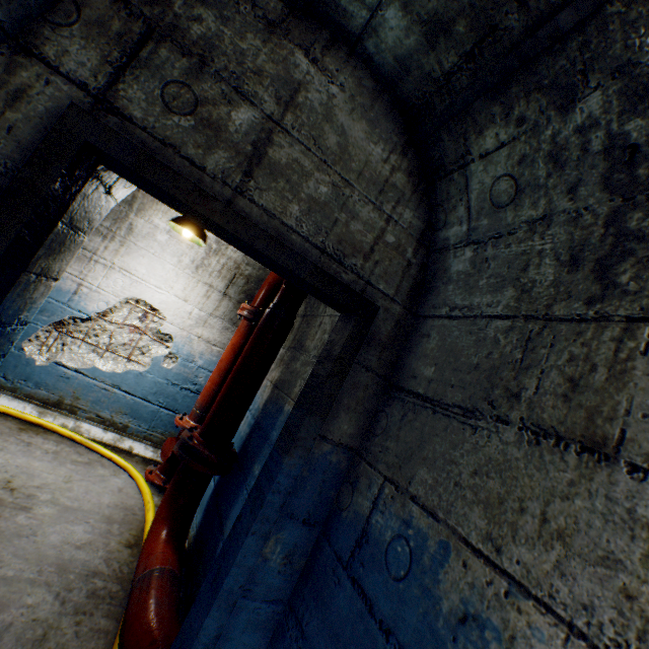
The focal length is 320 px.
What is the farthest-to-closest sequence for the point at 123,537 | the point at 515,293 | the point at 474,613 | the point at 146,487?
the point at 146,487, the point at 123,537, the point at 515,293, the point at 474,613

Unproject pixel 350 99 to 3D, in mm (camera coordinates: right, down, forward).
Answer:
(109, -948, 1370)

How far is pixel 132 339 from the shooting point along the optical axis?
400 centimetres

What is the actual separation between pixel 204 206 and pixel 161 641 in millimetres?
1976

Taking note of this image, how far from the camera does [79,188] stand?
112 cm

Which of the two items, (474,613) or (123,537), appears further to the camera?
(123,537)

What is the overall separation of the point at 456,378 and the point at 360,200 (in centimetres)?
83

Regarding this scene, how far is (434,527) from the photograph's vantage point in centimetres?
95

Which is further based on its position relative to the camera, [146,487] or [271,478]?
[146,487]

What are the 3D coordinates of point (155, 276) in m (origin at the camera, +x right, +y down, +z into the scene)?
(-2.13, -0.61, 4.09)

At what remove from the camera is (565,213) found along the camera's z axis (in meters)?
0.99

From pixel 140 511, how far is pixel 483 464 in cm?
328

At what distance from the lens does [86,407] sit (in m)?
3.84

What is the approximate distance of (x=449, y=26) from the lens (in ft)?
3.62

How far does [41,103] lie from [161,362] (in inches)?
141

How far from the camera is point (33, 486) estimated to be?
265 centimetres

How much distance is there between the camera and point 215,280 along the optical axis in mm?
4324

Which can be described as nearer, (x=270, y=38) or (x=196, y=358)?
(x=270, y=38)

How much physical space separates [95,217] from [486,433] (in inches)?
101

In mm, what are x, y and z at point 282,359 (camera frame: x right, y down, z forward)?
(-385, 320, 2971)

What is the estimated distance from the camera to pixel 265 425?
98.6 inches

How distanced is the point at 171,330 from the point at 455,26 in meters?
4.05

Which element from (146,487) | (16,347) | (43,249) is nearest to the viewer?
(43,249)
